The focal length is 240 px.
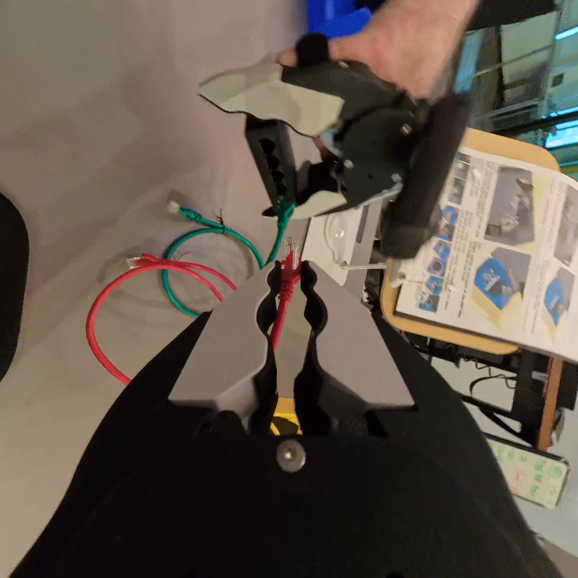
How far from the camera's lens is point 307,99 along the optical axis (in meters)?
0.151

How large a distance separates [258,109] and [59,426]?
337mm

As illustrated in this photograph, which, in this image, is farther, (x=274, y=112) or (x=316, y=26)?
(x=316, y=26)

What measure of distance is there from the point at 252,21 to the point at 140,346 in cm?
44.5

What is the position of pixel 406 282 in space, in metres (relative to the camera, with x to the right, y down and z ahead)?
(0.178, -0.010, 0.367)

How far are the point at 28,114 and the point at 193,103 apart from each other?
154 millimetres

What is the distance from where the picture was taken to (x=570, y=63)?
4066mm

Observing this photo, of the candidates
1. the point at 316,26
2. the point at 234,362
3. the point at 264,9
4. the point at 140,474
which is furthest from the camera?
the point at 316,26

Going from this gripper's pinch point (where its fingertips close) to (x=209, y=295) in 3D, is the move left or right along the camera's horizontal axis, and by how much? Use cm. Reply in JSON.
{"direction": "left", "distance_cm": 11.1}

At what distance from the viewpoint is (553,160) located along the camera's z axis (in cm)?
39.2

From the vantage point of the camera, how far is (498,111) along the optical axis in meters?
3.354

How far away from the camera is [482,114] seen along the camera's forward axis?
3.759m

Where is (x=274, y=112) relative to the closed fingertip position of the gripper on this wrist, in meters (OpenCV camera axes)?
(-0.010, -0.101, 0.006)

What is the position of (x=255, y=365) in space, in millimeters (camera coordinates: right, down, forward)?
(-10, 23, 73)

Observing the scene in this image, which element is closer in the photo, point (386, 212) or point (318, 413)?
point (386, 212)

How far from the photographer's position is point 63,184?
8.65 inches

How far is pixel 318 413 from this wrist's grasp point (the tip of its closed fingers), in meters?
0.323

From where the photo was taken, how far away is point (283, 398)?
440 millimetres

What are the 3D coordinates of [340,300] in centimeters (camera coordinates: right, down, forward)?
(2.1, 0.5, 10.1)

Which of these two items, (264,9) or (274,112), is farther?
(264,9)

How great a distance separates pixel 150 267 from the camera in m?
0.258

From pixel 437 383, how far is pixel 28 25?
1.198ft

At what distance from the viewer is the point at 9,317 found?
199mm

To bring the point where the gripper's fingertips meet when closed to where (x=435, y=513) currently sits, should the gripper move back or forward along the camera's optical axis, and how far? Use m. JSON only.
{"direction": "back", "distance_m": 0.110}

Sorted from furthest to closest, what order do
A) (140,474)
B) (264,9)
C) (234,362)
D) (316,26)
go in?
(316,26) → (264,9) → (234,362) → (140,474)

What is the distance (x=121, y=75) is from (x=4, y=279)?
0.216 meters

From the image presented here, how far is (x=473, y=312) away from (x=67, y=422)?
1.749 ft
